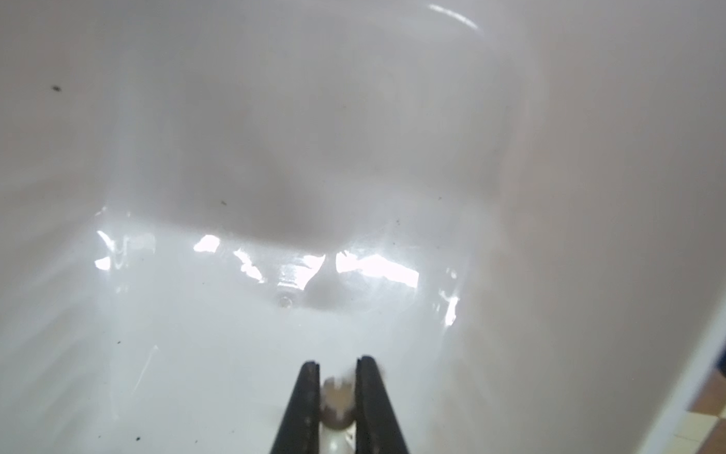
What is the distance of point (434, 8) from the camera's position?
98 mm

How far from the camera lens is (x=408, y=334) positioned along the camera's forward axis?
14.6 centimetres

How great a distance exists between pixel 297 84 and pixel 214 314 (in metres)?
0.086

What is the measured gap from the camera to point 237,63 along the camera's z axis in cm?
9.9

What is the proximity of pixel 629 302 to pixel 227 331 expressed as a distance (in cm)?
12.6

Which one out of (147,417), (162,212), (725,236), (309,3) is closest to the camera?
(725,236)

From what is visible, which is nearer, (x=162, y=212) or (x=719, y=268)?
(x=719, y=268)

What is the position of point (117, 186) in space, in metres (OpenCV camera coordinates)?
(-0.082, -0.013, 0.110)

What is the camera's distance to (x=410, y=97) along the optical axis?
10.9 centimetres

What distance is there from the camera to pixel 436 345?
0.149 meters

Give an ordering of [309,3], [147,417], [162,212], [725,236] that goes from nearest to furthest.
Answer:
[725,236], [309,3], [162,212], [147,417]

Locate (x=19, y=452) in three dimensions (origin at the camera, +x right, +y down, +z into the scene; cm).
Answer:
(-10.5, 6.4, 10.7)

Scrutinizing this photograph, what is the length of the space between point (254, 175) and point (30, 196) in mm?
60

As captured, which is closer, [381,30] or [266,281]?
[381,30]

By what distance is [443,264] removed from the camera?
0.134 metres

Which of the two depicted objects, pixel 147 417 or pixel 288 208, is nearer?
pixel 288 208

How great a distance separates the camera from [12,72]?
74 mm

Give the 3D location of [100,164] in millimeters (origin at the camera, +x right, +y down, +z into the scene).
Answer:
(-84, -19, 105)

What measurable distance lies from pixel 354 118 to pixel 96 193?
8.7 cm

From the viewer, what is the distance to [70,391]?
0.125 metres

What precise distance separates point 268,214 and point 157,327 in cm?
6.2

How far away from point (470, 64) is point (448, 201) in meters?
0.043

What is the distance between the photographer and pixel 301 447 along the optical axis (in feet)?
0.229
